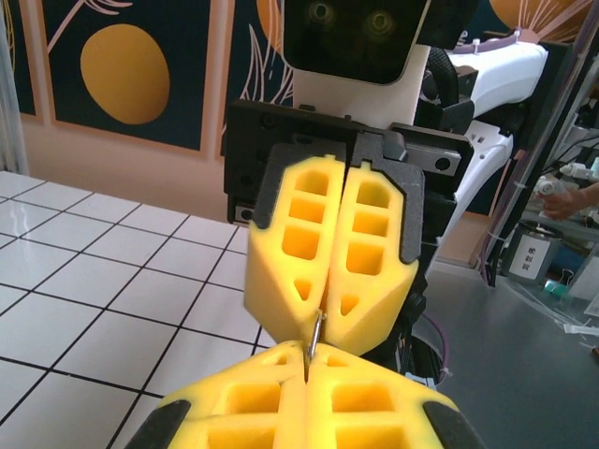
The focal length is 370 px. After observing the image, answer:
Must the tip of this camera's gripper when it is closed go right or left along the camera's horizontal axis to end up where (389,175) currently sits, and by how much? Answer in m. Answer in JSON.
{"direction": "right", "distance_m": 0.030}

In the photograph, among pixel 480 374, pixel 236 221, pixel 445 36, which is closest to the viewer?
pixel 445 36

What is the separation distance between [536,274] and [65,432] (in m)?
0.768

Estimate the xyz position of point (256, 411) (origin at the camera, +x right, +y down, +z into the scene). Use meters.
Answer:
(-0.008, 0.037, 0.074)

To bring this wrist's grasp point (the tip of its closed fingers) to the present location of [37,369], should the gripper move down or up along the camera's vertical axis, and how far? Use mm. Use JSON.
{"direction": "down", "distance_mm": 115}

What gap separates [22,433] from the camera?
0.326m

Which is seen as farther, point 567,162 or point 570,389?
point 567,162

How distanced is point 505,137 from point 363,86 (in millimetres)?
352

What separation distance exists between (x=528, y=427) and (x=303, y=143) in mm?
481

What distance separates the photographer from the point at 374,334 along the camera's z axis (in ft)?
0.356

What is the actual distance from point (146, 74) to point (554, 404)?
2.740 ft

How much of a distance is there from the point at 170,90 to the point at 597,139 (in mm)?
754

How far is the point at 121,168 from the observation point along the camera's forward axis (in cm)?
77.9

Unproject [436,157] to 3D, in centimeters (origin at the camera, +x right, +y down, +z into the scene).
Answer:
(5.7, -2.8, 15.0)

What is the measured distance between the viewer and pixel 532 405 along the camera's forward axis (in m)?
0.464

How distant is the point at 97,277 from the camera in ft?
1.711

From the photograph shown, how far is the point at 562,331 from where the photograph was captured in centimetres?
61.5

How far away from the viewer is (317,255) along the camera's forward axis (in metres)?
0.105

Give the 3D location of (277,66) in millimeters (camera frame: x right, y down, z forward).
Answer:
(-36, -287, 663)

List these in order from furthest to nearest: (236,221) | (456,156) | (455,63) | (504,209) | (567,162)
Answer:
(504,209) → (567,162) → (455,63) → (236,221) → (456,156)

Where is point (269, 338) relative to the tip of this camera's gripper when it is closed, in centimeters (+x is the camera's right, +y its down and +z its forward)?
(-3.9, 11.2, 39.0)

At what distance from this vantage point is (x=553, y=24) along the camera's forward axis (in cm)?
58.6

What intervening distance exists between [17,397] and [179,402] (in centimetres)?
40.4

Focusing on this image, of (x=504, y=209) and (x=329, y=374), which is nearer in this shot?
(x=329, y=374)

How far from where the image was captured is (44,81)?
724 mm

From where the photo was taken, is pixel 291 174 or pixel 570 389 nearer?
pixel 291 174

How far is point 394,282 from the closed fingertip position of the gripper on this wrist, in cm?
3.3
